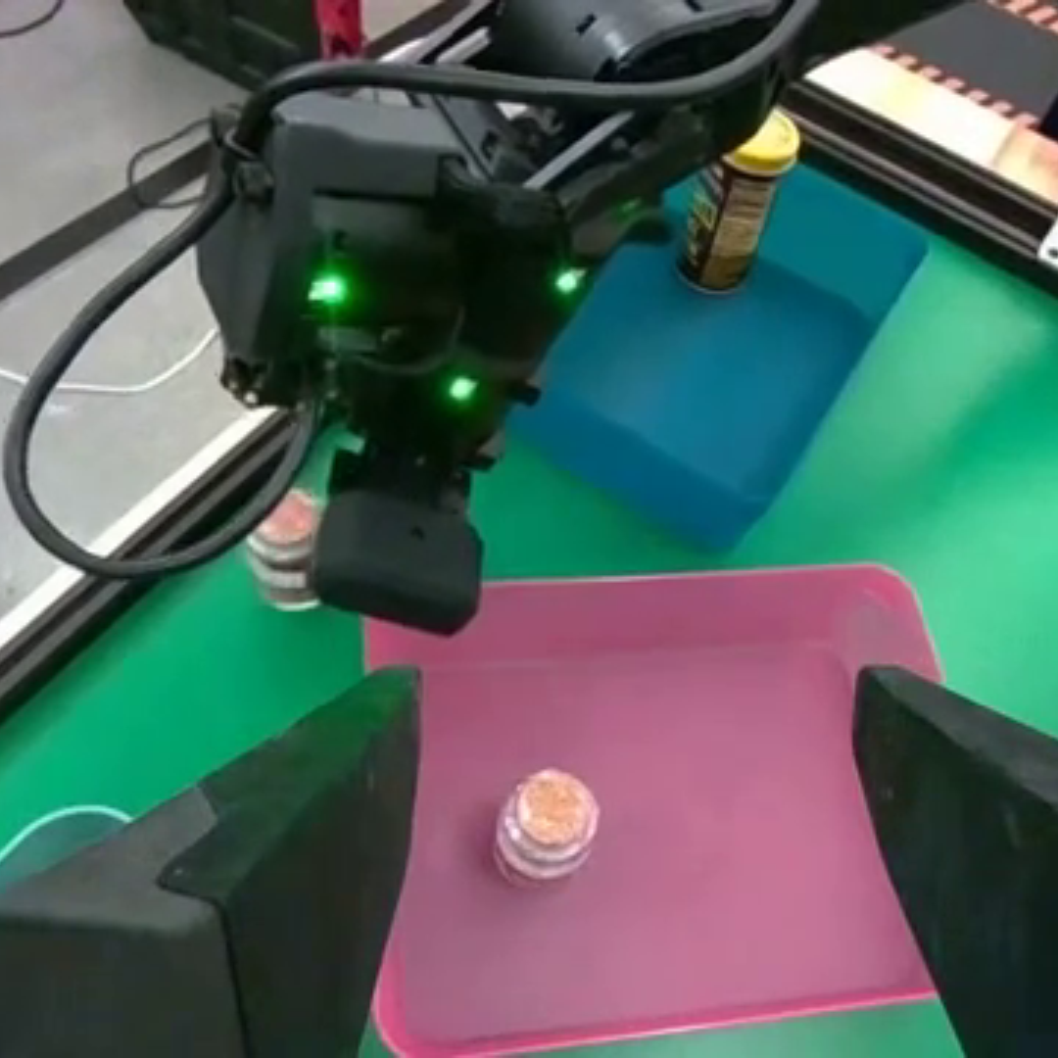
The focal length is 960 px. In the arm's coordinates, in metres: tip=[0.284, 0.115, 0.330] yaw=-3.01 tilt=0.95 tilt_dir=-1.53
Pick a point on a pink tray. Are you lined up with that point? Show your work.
Pink tray: pixel (659, 686)
Where the gripper would land if lowered vertically: (476, 1043)
Gap right in the image ≈ 0.084 m
Gap up in the image ≈ 0.161 m
Image right, in the arm's axes = (cos(yaw), sin(yaw)) = (cos(-3.01), sin(-3.01)) = (-0.991, -0.131)
Image up, in the arm's axes = (-sin(yaw), cos(yaw)) = (0.131, -0.991)
Move = gap right × image right + gap up × image up = 0.084 × (-0.991, -0.131) + 0.161 × (0.131, -0.991) = (-0.062, -0.171) m
New position = tip + move = (0.284, 0.115) + (-0.062, -0.171) = (0.222, -0.056) m
Length of the move = √((-0.062)² + (-0.171)²) = 0.182 m
Lined up (within 0.02 m)? 0.182 ≥ 0.02, so no
